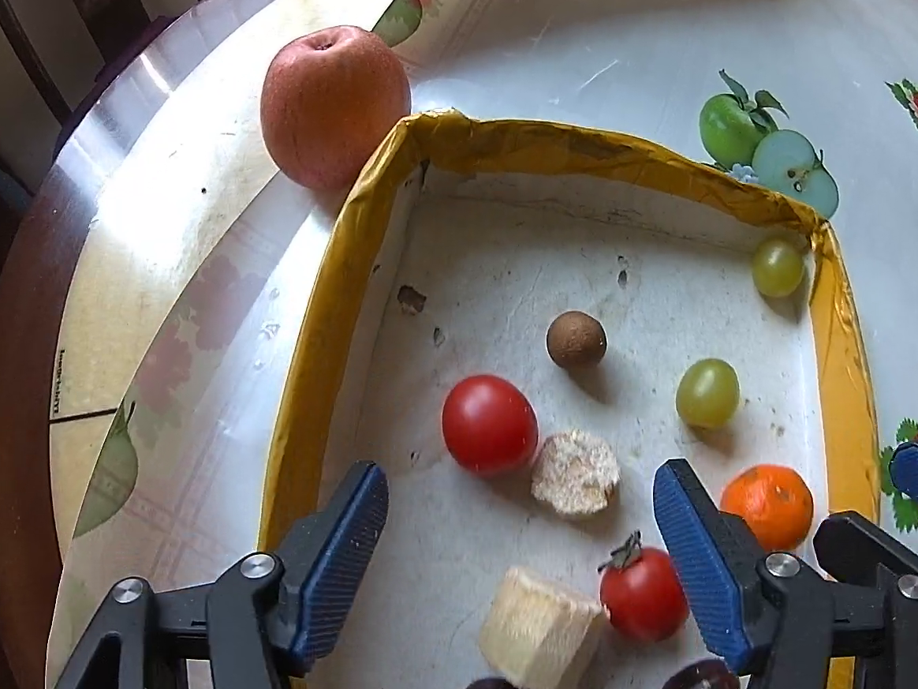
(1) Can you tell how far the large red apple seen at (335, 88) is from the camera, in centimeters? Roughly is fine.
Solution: I'd estimate 16 cm.
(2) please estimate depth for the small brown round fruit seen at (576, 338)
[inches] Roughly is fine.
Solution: Close to 7 in.
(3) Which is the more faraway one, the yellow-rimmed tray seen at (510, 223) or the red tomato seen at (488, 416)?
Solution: Farther: the yellow-rimmed tray
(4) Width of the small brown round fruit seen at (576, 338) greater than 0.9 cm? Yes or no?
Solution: yes
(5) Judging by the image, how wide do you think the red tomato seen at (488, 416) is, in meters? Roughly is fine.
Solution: 0.03 m
